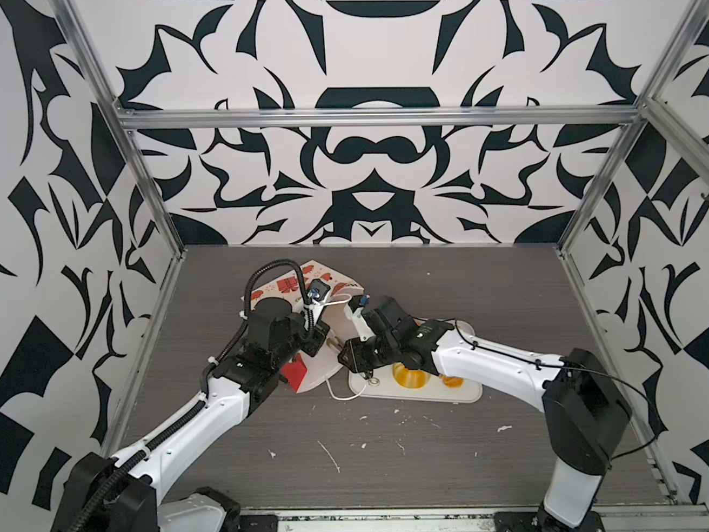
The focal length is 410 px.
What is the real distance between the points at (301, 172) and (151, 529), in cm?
86.7
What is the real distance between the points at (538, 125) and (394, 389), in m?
0.72
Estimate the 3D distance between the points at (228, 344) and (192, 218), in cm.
69.8
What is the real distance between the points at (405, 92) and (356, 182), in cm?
26.0
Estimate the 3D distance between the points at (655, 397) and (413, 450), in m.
0.56
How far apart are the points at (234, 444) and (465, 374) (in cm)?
53.7
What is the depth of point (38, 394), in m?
0.74
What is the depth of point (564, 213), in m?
1.19
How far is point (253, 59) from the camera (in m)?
0.86
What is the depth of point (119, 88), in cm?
91.1
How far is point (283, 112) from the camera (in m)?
0.97
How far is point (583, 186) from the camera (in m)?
1.13
